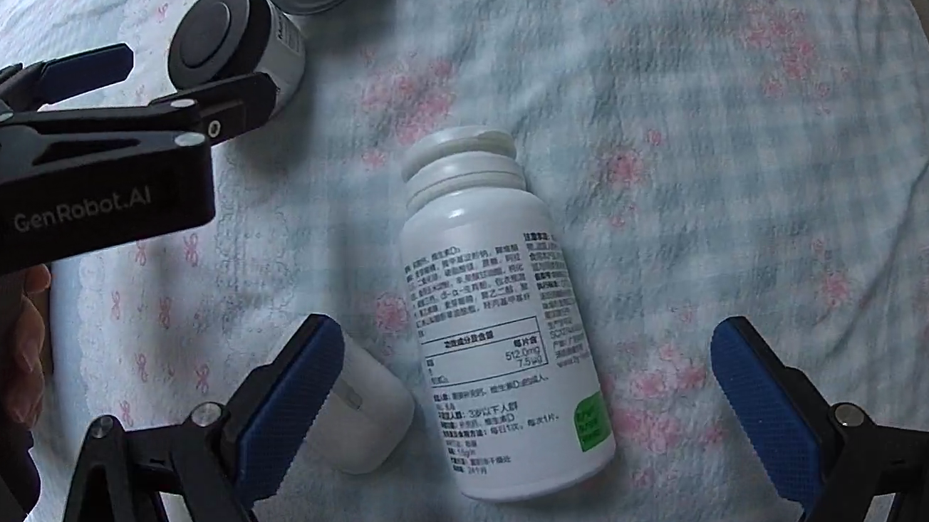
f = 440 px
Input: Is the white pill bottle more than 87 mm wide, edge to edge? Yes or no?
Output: No.
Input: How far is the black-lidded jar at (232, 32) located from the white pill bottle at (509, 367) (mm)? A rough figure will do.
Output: 152 mm.
